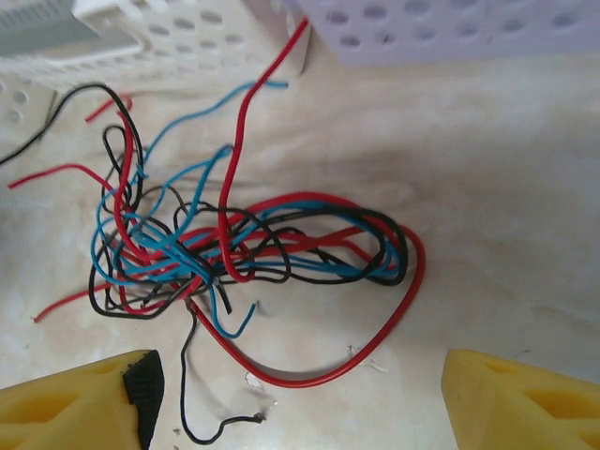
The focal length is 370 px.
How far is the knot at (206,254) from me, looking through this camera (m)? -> roughly 0.162 m
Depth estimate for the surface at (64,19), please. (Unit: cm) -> roughly 14.2 cm
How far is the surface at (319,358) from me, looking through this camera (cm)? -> roughly 15.5 cm
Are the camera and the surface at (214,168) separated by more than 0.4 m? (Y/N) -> N
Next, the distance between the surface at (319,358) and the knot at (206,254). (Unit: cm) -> roughly 6.6 cm
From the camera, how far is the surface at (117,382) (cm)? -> roughly 7.5 cm
